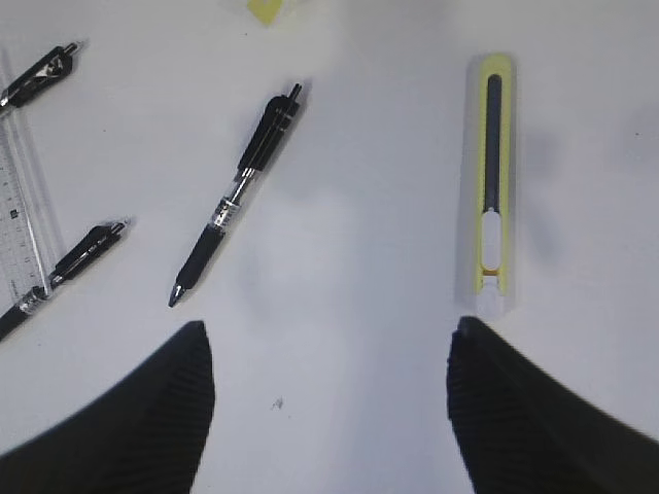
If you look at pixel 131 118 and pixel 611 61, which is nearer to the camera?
pixel 611 61

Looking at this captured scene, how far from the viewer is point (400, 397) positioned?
26.9 centimetres

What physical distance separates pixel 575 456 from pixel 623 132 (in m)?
0.210

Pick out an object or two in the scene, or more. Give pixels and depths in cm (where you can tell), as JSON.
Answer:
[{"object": "waste paper", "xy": [270, 9]}, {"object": "knife", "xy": [493, 185], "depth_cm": 24.3}]

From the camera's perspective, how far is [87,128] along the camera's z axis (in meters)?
0.317

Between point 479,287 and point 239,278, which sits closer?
point 479,287

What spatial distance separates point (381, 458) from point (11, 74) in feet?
1.084

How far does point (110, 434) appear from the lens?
0.242ft

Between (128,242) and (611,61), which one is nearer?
(611,61)

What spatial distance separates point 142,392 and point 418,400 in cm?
20.7

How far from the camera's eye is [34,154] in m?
0.329

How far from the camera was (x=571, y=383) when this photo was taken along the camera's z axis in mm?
246

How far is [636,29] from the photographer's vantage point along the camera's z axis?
0.231m

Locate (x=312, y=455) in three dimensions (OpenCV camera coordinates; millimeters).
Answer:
(-10, 128, 285)

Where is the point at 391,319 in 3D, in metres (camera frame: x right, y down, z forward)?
(0.032, 0.049, 0.269)

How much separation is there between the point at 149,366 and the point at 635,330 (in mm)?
227

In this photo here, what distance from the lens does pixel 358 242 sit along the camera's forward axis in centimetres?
27.2

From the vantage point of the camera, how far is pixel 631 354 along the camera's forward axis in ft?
0.779
